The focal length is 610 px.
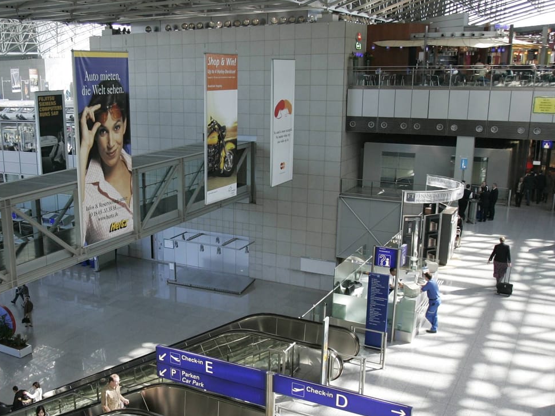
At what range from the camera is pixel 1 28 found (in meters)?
51.2

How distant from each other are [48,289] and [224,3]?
1203cm

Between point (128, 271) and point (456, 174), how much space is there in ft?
41.5

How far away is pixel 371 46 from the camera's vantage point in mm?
23161

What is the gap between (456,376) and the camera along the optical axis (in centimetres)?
1153

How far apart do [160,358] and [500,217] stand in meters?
17.5

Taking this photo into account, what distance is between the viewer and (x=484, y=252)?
18.5 metres

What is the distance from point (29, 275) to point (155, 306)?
782 centimetres

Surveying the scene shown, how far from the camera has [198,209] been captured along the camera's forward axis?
765 inches

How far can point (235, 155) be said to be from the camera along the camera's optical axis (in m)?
16.3

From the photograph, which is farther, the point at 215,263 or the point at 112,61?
the point at 215,263

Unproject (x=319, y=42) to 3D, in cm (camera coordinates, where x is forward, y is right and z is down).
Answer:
(2112, 131, -549)

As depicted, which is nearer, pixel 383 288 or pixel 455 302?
pixel 383 288

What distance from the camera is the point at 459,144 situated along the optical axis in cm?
2151

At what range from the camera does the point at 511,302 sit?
1487cm

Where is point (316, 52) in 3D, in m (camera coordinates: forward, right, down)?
(21.27, 1.21, -5.21)

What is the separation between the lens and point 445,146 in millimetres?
23362

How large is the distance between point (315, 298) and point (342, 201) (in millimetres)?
3597

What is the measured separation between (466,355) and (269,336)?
371 centimetres

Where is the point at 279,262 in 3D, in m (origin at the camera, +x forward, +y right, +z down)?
(23.52, 0.03, 2.08)

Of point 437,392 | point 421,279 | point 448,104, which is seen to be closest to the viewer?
point 437,392

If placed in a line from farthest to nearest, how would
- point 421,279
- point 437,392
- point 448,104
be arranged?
point 448,104 → point 421,279 → point 437,392

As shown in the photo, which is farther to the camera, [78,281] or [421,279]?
[78,281]
